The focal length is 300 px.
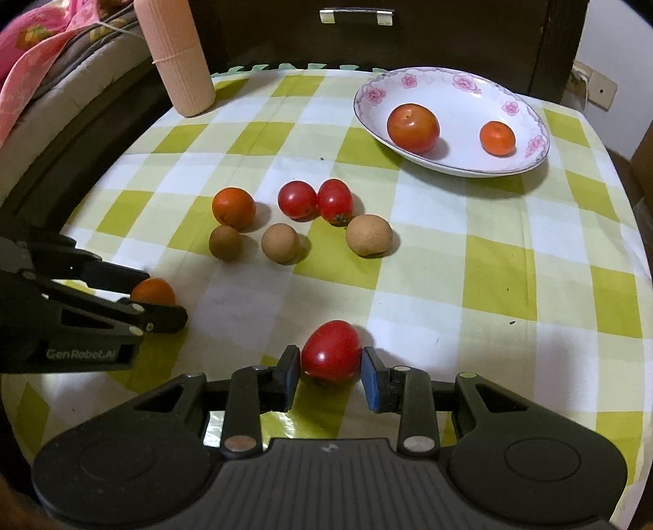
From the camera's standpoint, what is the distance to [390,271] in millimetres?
194

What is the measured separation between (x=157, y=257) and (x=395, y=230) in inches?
7.30

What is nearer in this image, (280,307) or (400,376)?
(400,376)

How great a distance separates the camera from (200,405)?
0.254 ft

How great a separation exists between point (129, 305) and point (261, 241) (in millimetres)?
98

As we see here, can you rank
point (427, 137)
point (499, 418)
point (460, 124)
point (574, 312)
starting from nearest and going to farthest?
point (499, 418)
point (574, 312)
point (427, 137)
point (460, 124)

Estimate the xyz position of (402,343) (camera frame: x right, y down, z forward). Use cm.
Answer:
(4.3, 3.5, 17.2)

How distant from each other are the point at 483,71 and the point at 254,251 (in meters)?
0.348

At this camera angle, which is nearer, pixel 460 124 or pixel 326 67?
pixel 460 124

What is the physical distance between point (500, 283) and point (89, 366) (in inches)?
9.05

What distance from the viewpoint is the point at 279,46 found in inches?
13.12

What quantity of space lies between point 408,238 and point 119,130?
394 mm

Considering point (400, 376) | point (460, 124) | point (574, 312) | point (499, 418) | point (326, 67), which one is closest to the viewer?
point (499, 418)

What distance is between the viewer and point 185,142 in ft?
0.951

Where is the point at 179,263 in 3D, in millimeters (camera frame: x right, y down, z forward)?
(-113, -15, 213)

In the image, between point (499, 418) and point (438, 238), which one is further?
point (438, 238)

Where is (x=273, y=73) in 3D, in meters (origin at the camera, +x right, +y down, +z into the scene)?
(-0.076, -0.289, 0.344)

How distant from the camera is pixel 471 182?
8.72 inches

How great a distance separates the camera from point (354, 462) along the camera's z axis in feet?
0.170

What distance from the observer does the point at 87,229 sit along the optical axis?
0.244m

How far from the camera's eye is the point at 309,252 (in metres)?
0.207

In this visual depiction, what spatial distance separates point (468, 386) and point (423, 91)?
308mm

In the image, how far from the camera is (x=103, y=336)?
9.4 cm
